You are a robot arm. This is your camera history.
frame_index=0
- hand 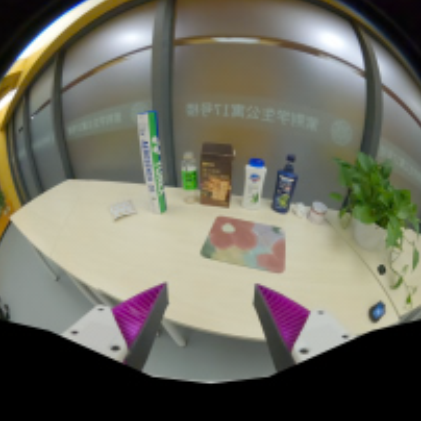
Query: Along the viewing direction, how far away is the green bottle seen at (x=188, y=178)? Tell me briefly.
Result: Around 0.697 m.
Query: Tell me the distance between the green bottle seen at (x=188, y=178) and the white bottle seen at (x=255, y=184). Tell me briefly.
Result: Estimated: 0.255 m.
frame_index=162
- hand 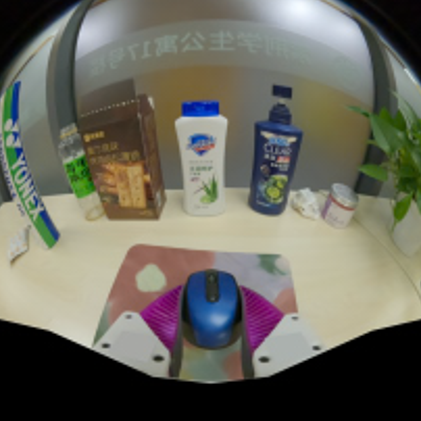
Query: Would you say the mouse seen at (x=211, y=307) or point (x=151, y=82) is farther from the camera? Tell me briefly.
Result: I'd go with point (x=151, y=82).
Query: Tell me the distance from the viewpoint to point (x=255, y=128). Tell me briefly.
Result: 0.271 m, roughly.
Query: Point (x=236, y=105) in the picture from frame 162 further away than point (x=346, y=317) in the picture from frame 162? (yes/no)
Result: Yes
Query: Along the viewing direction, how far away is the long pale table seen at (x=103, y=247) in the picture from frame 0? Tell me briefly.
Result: I'd estimate 0.548 m.
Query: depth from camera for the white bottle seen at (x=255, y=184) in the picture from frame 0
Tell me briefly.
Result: It's about 0.666 m away.
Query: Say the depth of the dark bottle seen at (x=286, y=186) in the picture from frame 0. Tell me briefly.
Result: I'd estimate 0.638 m.
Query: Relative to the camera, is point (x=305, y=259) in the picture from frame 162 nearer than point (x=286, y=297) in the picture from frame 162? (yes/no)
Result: No
